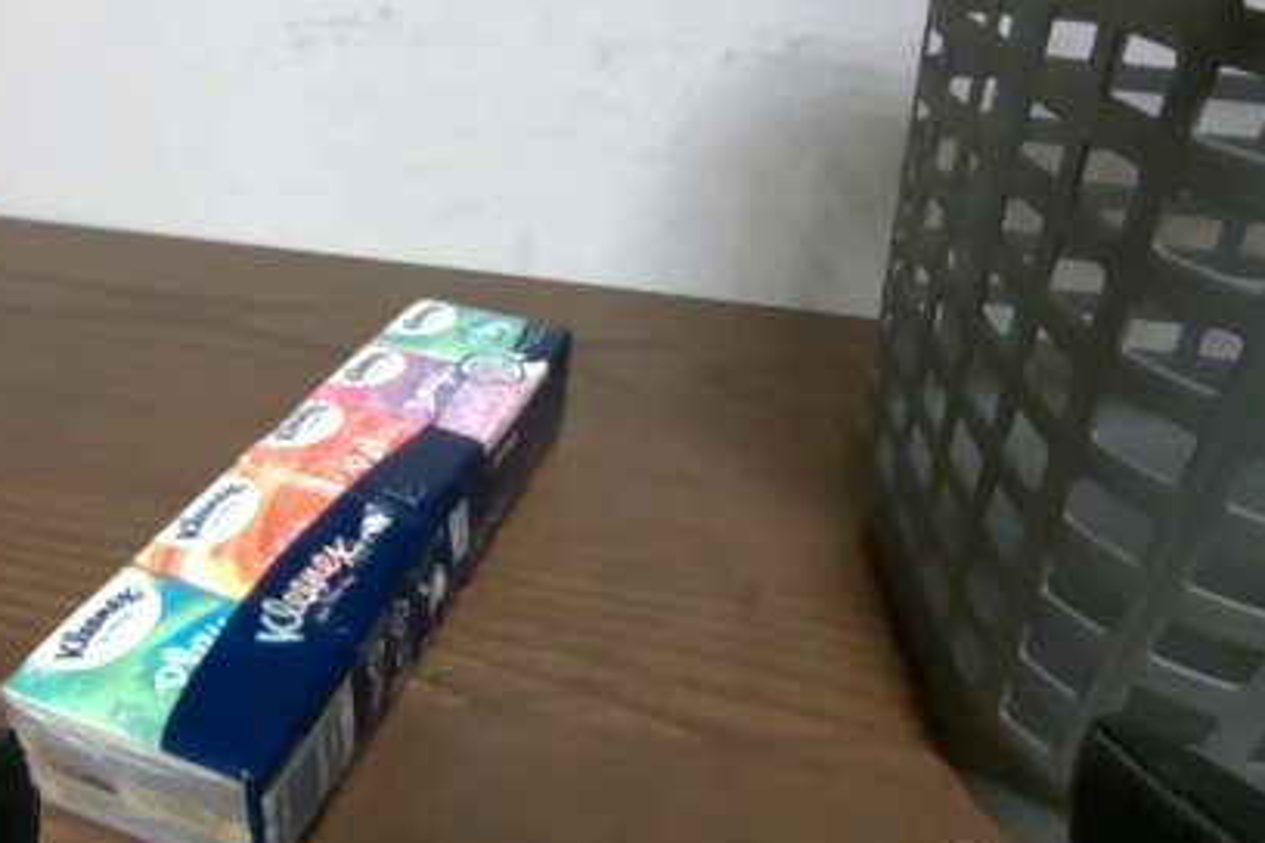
Which half of the frame is the better place to drop a tool that must not touch the tissue box at pixel column 203, row 692, right or left?
A: left
B: right

B

To get the tissue box at pixel column 203, row 692 more centred, should the arm rotate the camera a bit right?
A: no
B: yes

A

